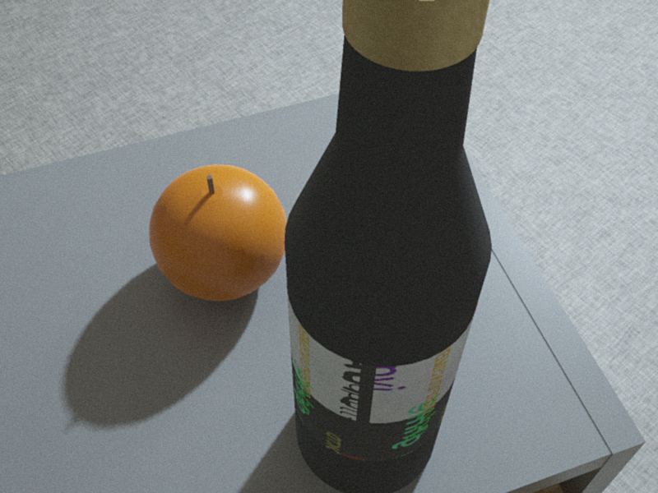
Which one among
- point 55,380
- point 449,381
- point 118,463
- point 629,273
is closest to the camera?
point 449,381

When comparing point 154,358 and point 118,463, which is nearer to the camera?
point 118,463

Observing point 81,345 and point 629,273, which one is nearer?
point 81,345

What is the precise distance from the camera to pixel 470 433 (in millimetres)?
341

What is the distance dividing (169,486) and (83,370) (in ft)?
0.226

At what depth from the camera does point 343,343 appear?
226 mm

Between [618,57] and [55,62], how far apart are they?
847mm

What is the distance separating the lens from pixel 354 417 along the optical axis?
0.863 feet

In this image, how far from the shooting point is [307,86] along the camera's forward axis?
3.804ft

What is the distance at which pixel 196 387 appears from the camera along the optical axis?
1.156 feet

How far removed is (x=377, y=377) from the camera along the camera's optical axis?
0.777 feet

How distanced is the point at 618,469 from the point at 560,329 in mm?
68

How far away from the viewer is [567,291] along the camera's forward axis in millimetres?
954

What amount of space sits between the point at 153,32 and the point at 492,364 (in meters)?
1.010

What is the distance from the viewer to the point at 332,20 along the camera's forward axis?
1.248 m

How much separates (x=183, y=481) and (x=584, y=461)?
168mm

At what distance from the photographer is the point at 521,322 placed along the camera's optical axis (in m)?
0.373

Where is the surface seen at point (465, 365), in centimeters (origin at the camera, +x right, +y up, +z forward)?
(6.2, -5.4, 36.0)

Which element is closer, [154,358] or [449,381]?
[449,381]

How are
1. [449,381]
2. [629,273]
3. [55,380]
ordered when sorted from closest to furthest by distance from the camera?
[449,381] < [55,380] < [629,273]

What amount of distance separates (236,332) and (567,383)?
0.152 meters

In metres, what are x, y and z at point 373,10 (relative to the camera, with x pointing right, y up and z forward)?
(0.009, 0.045, 0.152)

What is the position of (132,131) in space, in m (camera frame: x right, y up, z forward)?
(-0.274, 0.161, 1.104)
